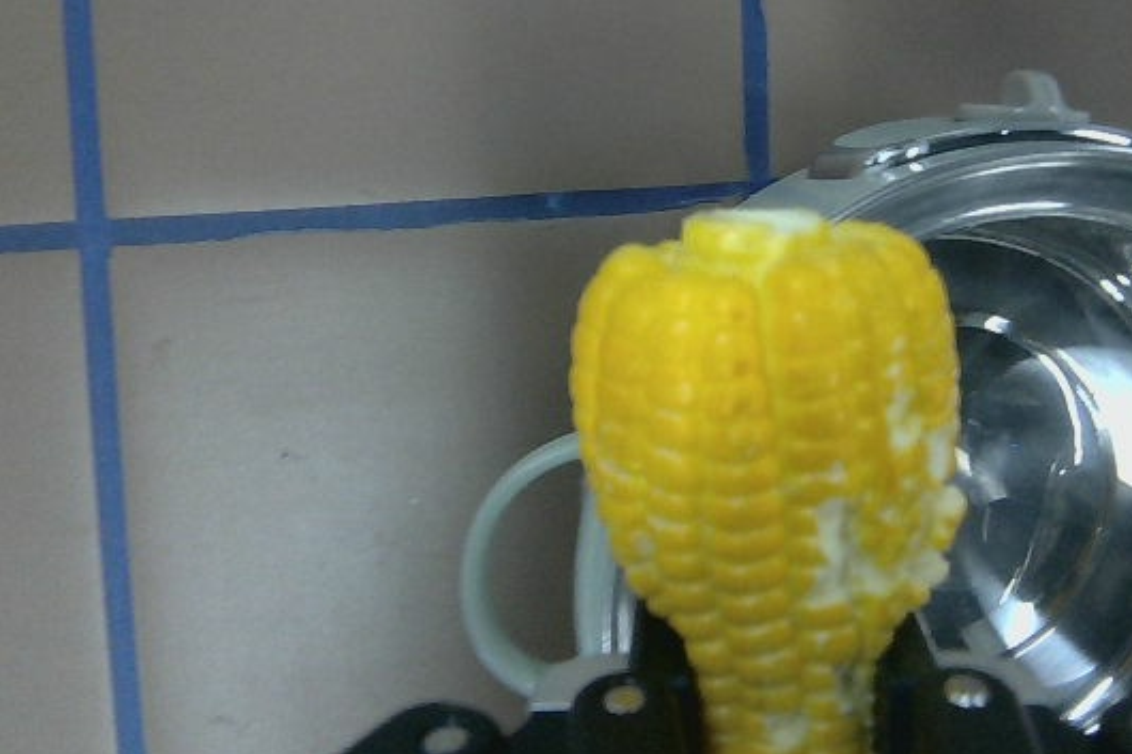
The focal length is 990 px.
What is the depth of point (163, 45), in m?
0.36
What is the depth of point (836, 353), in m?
0.12
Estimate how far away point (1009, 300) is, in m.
0.35
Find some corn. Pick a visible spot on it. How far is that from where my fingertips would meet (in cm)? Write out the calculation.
Where the fingertips would meet: pixel (764, 613), depth ≈ 16.0 cm
Corn: pixel (763, 359), depth ≈ 11.8 cm
Forward = object depth - fingertip depth = 11.8 - 16.0 = -4.2 cm
Right of the fingertips ≈ -0.3 cm
Down from the fingertips ≈ -4.5 cm
Distance = sqrt(forward^2 + right^2 + down^2) = sqrt((-4.2)^2 + (-0.3)^2 + (-4.5)^2) = 6.2 cm
